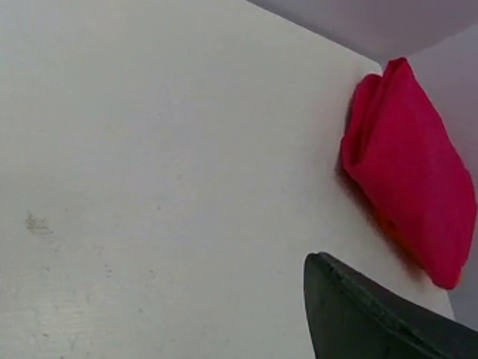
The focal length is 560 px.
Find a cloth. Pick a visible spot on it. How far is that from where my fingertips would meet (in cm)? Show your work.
Where the fingertips would meet: pixel (151, 262), depth ≈ 14.9 cm
Cloth: pixel (397, 152), depth ≈ 62.3 cm
Forward = object depth - fingertip depth = 62.3 - 14.9 = 47.4 cm
Right of the fingertips ≈ 26.0 cm
Down from the fingertips ≈ -6.8 cm
Distance = √(forward² + right² + down²) = √(47.4² + 26.0² + (-6.8)²) = 54.5 cm
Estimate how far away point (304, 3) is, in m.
0.640
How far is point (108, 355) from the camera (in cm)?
34.9
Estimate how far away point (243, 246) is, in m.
0.475
